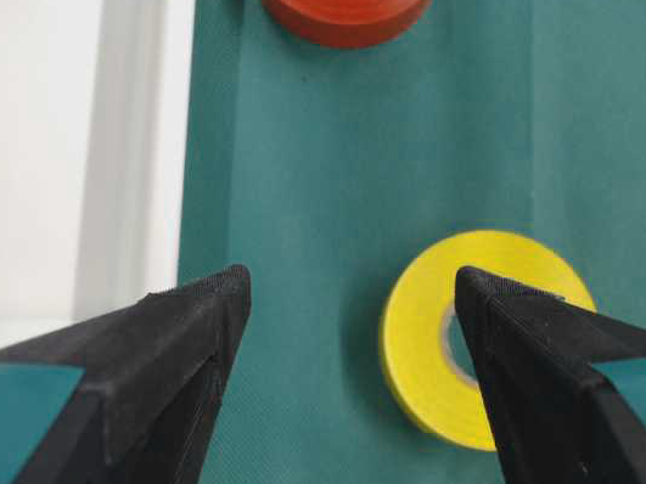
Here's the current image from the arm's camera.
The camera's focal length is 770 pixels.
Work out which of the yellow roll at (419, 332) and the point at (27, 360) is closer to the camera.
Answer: the point at (27, 360)
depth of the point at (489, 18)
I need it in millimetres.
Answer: 306 millimetres
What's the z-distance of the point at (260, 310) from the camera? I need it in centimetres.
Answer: 27.5 centimetres
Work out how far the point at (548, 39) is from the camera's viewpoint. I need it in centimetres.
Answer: 30.5 centimetres
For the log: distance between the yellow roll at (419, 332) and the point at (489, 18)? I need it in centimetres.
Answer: 13.3 centimetres
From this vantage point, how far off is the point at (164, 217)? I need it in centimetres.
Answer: 23.9 centimetres
